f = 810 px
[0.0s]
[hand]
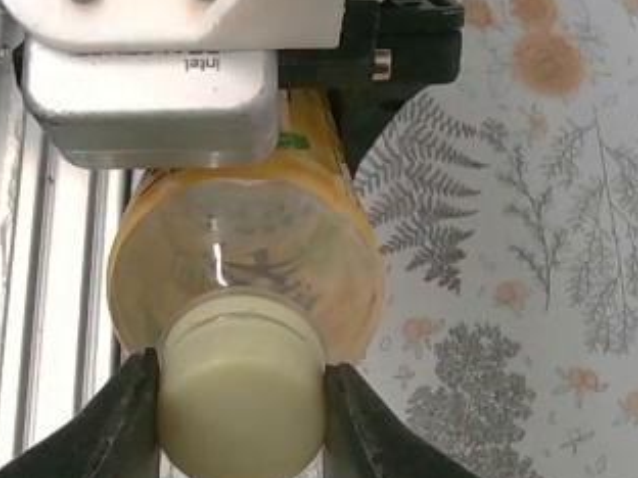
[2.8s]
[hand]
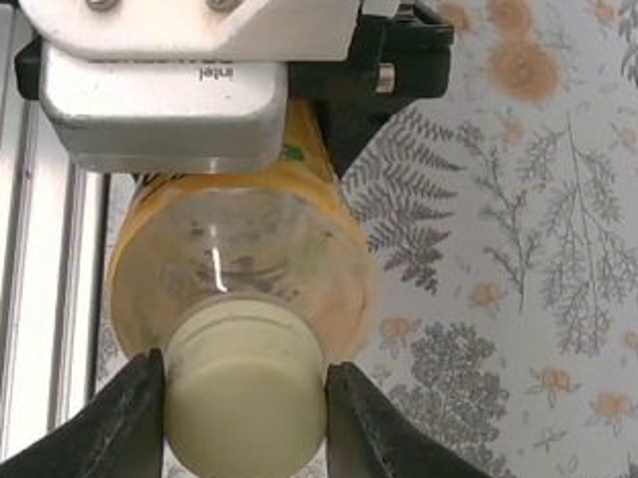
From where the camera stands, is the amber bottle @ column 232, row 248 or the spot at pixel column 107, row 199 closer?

amber bottle @ column 232, row 248

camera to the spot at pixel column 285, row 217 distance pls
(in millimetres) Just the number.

168

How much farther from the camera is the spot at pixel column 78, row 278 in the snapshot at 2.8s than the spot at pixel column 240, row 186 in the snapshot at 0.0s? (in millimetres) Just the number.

272

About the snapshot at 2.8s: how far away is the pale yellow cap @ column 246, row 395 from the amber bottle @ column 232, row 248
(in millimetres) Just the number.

40

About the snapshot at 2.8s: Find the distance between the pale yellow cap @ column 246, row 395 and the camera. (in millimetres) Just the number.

136

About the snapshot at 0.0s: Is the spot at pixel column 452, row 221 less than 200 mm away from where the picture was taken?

no

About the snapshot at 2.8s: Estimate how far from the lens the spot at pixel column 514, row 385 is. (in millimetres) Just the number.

462

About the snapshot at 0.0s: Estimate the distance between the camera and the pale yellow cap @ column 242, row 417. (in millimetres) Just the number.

136

